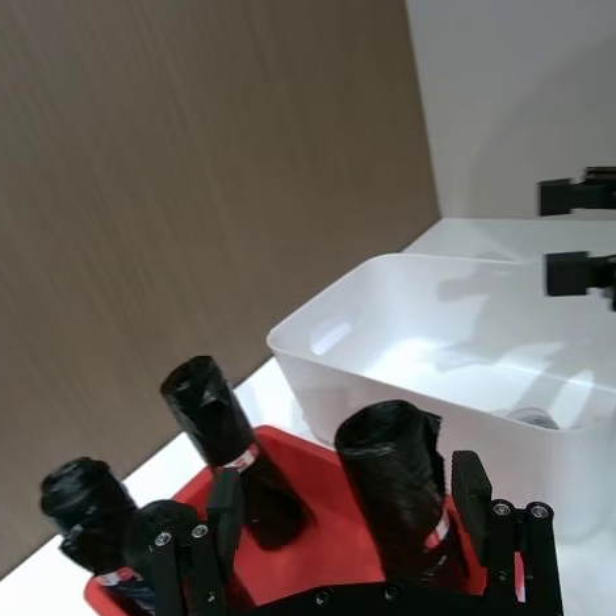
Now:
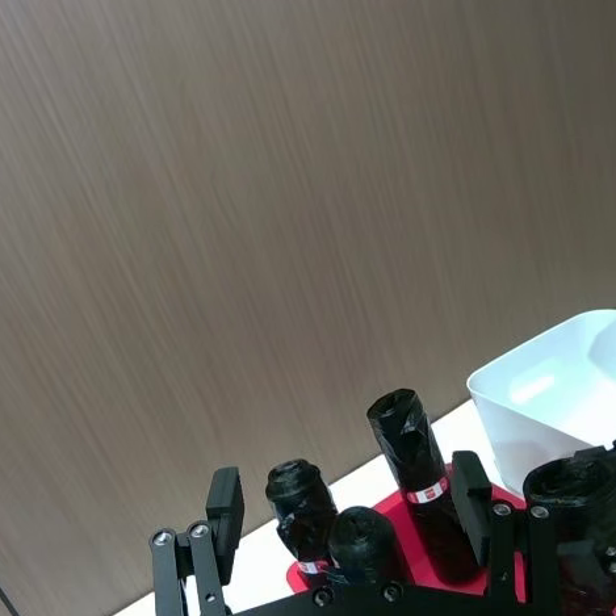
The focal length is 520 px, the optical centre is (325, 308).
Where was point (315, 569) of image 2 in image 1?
[119, 578]
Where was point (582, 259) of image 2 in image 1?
[365, 208]
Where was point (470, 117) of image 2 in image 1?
[246, 58]
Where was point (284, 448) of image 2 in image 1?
[69, 443]
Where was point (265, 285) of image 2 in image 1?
[18, 254]
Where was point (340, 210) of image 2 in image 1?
[107, 160]
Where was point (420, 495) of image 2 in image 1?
[231, 468]
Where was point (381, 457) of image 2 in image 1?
[182, 435]
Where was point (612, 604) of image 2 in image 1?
[425, 537]
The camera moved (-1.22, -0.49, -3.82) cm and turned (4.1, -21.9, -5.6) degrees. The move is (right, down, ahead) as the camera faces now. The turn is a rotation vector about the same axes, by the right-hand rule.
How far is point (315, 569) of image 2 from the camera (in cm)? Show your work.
Match in image 1: (119, 578)
Lens distortion: small
With the camera's turn undone = (119, 578) rotated by (-4.1, 21.9, 5.6) degrees = (298, 592)
Disparity in y = 592 − 569 = 23 px
Pixels from centre = 592 − 308 = 284 px
Depth = (focal length × move down − pixels from centre × move ahead) ÷ disparity = (520 × (-0.49) − 284 × (-3.82)) ÷ 23 = (-254.8 − (-1084.88)) ÷ 23 = 830.08 ÷ 23 = 36.1 cm
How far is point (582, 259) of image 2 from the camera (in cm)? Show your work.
Match in image 1: (365, 208)
Lens distortion: small
With the camera's turn undone = (365, 208) rotated by (-4.1, 21.9, 5.6) degrees = (589, 253)
Disparity in x = 589 − 582 = 7 px, too small to triangulate
Estimated depth ≈ 74.4 cm
